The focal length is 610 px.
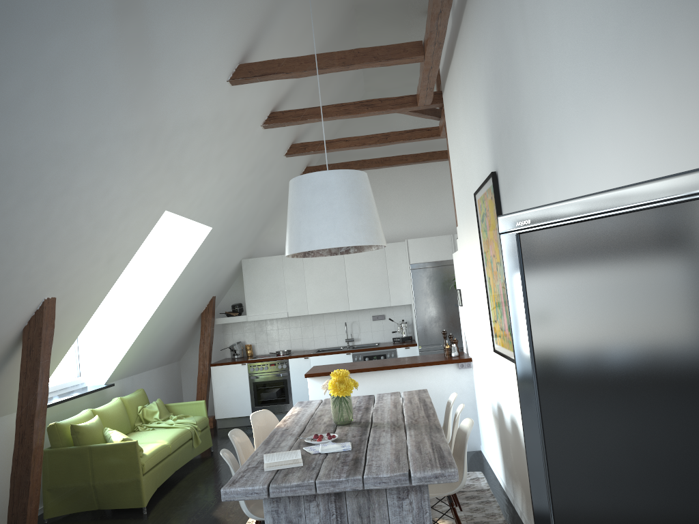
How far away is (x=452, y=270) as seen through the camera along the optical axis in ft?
27.3

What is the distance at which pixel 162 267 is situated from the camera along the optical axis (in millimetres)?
6877

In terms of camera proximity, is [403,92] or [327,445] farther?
[403,92]

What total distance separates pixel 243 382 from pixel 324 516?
18.4 ft

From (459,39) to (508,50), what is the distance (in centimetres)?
168

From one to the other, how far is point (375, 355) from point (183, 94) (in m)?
4.91

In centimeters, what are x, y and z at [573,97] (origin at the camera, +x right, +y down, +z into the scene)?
(81, -59, 218)

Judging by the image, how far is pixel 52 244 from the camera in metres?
4.12

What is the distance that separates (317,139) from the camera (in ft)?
28.1

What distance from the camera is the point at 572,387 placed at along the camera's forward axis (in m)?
0.85

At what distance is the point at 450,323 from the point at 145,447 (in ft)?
14.1

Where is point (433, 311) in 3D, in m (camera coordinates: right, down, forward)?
(1.15, 0.68, 8.32)

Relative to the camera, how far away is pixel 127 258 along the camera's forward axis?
17.6 ft

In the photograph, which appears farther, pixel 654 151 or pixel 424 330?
pixel 424 330

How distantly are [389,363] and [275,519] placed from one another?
3.31m

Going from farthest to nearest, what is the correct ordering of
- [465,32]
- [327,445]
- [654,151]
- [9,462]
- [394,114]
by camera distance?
[394,114] > [9,462] > [465,32] > [327,445] > [654,151]

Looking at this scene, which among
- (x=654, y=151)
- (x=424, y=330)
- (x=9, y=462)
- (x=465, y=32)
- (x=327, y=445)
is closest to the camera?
(x=654, y=151)

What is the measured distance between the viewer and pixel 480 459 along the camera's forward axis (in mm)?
5675

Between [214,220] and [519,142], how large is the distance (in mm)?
4381

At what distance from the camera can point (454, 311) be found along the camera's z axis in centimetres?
830

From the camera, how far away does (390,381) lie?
608 centimetres

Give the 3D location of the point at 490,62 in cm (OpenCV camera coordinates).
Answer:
(83, -118, 357)

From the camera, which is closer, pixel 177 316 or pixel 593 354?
pixel 593 354
